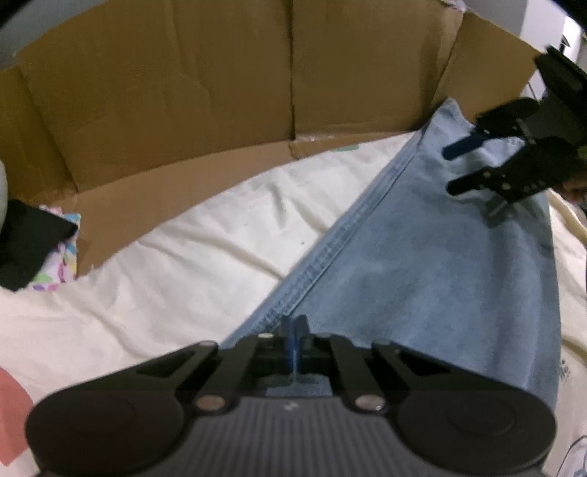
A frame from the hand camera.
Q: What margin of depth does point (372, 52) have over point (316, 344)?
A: Point (372, 52) is 12.0cm farther back.
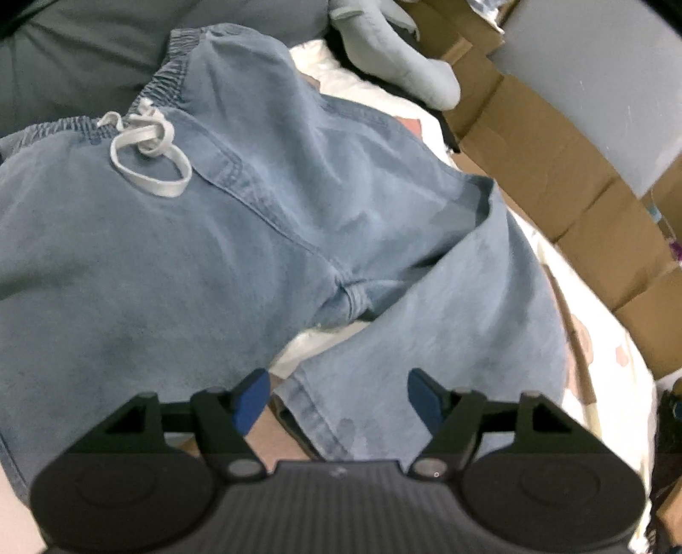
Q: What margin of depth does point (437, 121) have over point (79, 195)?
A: Point (437, 121) is 25.8cm farther back.
